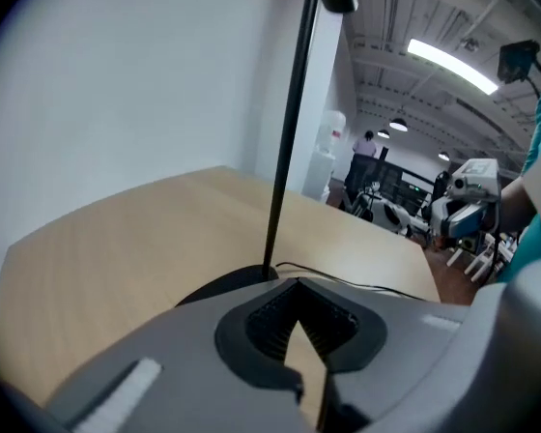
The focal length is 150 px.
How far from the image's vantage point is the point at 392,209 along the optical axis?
3.370ft

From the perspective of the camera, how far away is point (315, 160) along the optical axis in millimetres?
1970

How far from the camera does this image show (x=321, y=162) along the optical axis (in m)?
1.97

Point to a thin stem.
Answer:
(292, 111)

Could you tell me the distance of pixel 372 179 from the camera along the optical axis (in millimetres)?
1353

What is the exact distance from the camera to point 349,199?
51.74 inches
